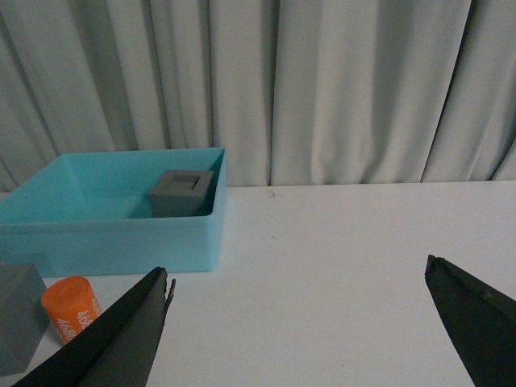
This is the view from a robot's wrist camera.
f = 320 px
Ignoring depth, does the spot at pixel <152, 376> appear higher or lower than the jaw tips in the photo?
lower
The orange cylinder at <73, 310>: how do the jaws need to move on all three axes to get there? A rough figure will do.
left 8 inches / down 8 inches / forward 6 inches
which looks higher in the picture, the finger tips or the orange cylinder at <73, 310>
the finger tips
